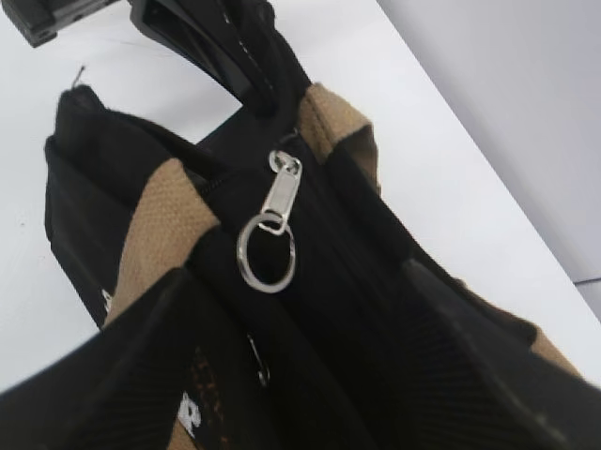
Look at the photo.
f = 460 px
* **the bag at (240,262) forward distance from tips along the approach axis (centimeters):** 2
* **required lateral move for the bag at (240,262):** left
